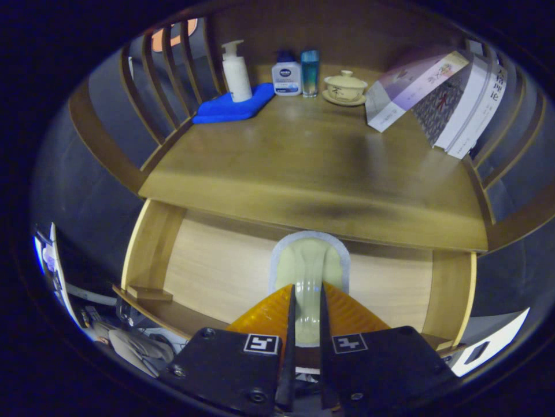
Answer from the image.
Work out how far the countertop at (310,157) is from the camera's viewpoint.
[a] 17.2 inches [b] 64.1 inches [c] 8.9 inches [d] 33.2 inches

[c]

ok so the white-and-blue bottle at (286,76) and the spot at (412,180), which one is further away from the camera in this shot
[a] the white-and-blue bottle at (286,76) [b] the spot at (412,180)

[a]

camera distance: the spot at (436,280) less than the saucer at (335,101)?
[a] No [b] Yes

[b]

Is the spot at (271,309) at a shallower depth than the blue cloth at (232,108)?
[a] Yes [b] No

[a]

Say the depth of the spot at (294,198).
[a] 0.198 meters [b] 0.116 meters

[a]

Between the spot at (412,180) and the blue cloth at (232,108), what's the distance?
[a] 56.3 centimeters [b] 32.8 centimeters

[b]

